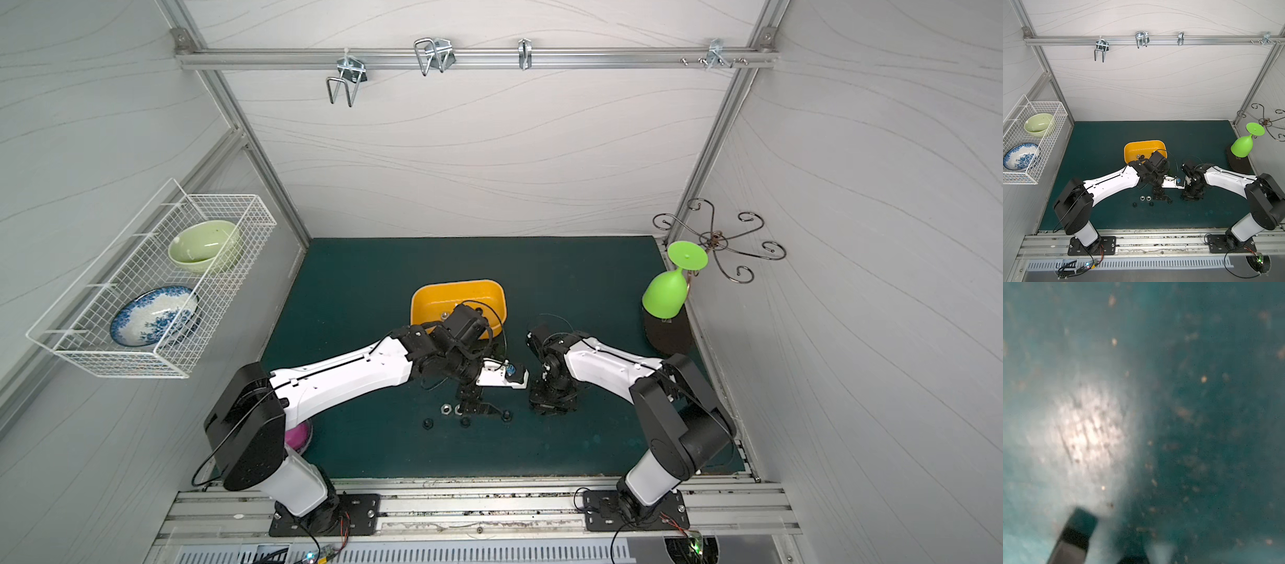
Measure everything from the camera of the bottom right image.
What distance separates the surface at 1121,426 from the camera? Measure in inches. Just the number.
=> 2.7
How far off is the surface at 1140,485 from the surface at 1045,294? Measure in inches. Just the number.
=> 2.0
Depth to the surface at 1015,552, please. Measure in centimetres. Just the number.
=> 10.0
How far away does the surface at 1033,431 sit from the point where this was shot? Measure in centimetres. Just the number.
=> 7.5
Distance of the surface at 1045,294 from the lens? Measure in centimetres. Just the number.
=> 5.9
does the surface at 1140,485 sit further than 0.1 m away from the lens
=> no
